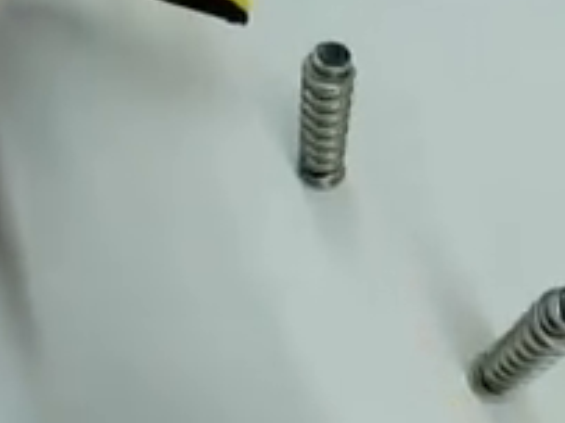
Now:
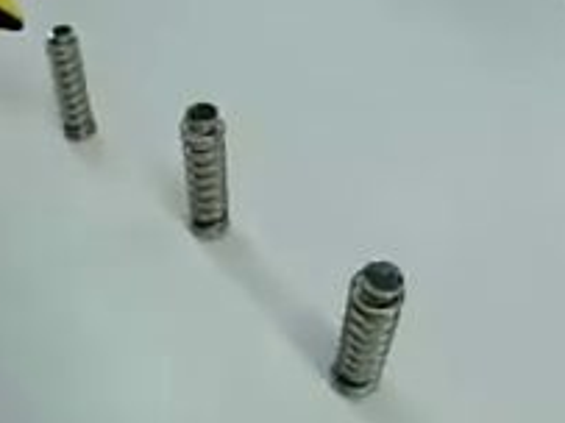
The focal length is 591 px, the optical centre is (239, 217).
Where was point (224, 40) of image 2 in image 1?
[500, 43]
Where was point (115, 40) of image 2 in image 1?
[355, 10]
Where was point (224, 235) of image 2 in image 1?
[503, 402]
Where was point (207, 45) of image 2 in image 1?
[479, 48]
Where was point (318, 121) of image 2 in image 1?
out of view
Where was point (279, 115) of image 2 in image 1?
out of view
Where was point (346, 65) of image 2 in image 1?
out of view
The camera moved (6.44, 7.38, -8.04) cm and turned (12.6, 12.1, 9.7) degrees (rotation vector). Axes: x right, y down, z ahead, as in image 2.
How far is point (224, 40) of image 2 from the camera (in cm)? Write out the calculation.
In image 1: (500, 43)
Lens distortion: too large to triangulate
Depth by eye ≈ 35.8 cm
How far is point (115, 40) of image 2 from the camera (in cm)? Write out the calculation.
In image 1: (355, 10)
Lens distortion: too large to triangulate
Depth by eye ≈ 36.2 cm
